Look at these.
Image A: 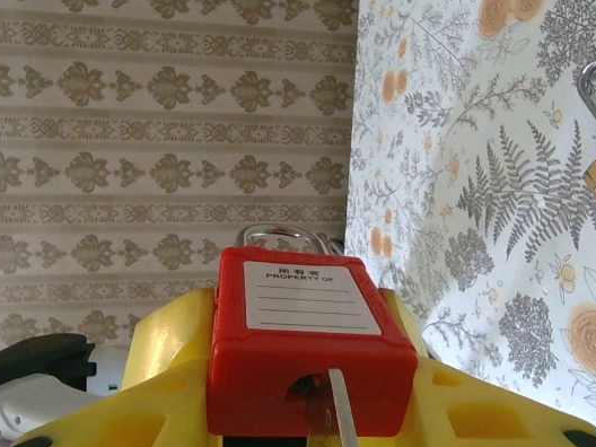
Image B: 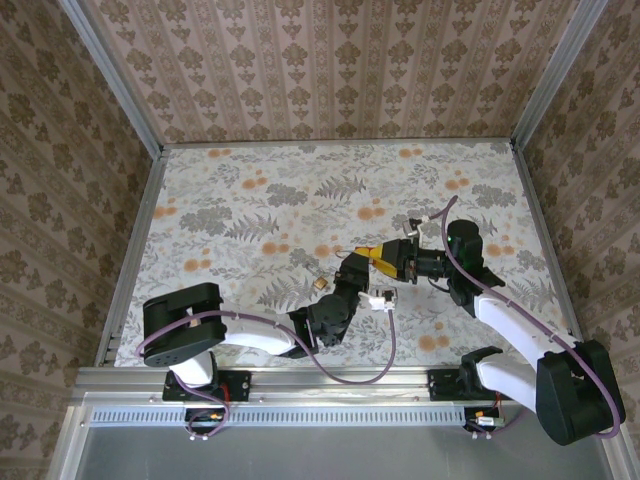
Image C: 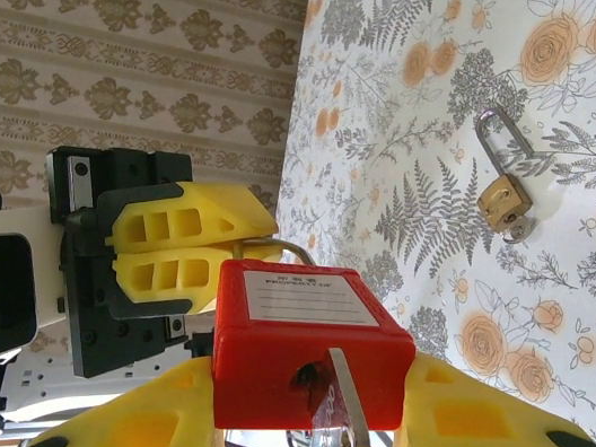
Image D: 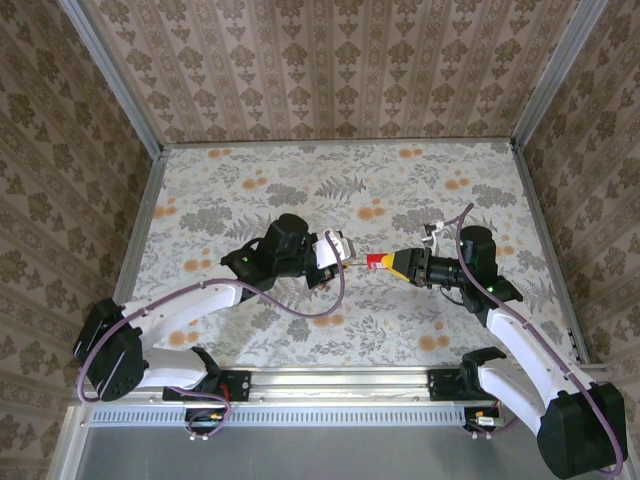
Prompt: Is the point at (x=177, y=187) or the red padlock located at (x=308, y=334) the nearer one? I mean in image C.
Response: red padlock located at (x=308, y=334)

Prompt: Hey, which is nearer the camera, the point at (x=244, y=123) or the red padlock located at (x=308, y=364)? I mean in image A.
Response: red padlock located at (x=308, y=364)

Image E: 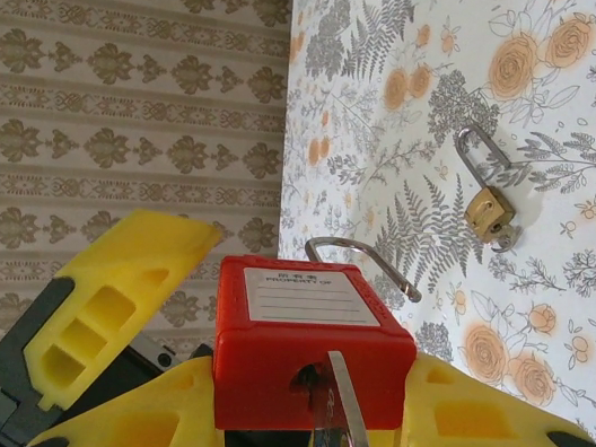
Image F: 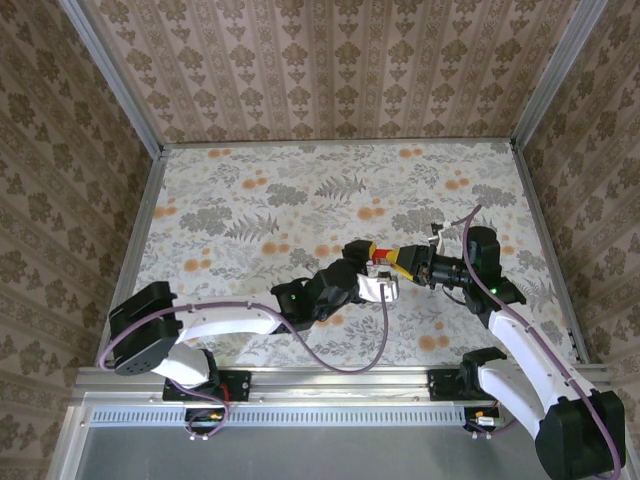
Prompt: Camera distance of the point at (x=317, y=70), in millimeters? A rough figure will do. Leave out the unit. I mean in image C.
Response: 640

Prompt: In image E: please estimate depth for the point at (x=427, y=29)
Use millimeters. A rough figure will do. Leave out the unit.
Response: 376

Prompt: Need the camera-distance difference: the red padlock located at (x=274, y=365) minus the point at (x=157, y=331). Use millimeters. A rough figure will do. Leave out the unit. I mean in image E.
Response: -723

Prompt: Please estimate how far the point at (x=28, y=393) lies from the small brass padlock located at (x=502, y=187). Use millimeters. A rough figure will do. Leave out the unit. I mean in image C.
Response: 488

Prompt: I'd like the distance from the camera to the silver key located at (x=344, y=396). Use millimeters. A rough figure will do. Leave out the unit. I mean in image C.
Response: 71

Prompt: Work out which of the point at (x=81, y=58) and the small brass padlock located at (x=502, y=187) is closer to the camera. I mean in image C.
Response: small brass padlock located at (x=502, y=187)

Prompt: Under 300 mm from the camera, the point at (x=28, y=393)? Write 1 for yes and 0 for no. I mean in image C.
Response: 0

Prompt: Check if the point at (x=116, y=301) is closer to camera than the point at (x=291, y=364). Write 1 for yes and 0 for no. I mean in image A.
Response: 0

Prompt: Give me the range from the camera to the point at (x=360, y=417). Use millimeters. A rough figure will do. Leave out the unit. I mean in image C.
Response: 67

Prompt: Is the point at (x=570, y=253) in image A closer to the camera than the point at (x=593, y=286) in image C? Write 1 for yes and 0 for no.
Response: 0

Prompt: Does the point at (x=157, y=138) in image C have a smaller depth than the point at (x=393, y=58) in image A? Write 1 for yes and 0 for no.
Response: 0

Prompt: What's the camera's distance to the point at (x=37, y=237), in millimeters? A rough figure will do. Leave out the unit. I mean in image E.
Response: 728

